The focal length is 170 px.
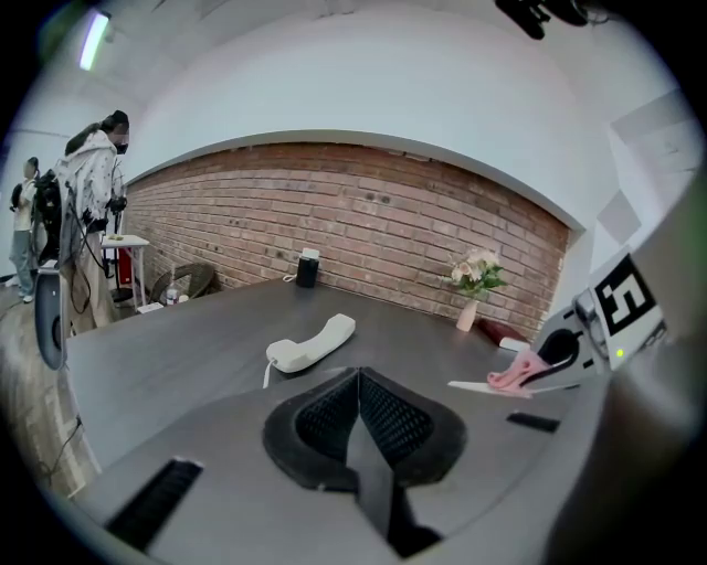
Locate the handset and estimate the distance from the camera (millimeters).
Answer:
[314,341], 291 millimeters

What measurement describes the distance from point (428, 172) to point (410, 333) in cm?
68.7

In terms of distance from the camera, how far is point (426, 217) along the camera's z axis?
2.188 ft

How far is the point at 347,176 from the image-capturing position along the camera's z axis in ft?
2.259

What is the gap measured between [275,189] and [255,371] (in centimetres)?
87.6

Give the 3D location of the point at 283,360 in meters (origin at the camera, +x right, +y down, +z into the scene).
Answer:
(-0.096, 0.100, 0.196)

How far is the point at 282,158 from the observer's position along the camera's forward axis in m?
0.717

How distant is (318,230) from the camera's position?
0.750m

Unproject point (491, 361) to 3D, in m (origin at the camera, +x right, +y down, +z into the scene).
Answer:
(0.388, 0.225, 0.378)

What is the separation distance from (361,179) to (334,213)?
0.665 feet

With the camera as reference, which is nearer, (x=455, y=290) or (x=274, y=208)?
(x=455, y=290)

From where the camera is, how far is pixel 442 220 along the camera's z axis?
2.156 ft

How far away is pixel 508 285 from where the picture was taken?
646 mm

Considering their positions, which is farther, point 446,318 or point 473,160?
point 446,318

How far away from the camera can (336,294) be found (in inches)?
27.10

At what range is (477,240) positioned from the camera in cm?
64.4

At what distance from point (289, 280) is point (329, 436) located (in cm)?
69.4

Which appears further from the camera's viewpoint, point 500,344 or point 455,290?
point 455,290
